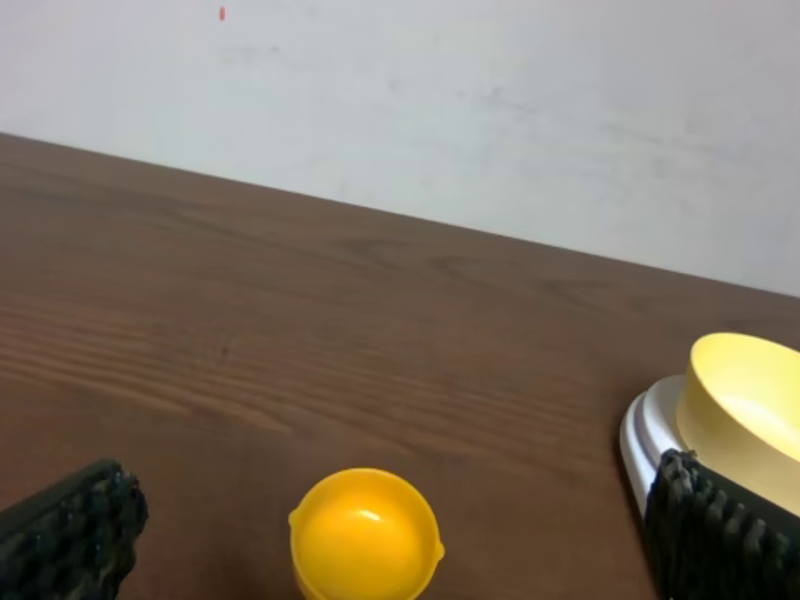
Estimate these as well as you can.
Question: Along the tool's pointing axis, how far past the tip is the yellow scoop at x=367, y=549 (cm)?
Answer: Around 10.5 cm to go.

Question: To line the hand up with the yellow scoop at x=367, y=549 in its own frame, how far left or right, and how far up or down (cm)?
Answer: Shift 1.4 cm left and 14.3 cm down.

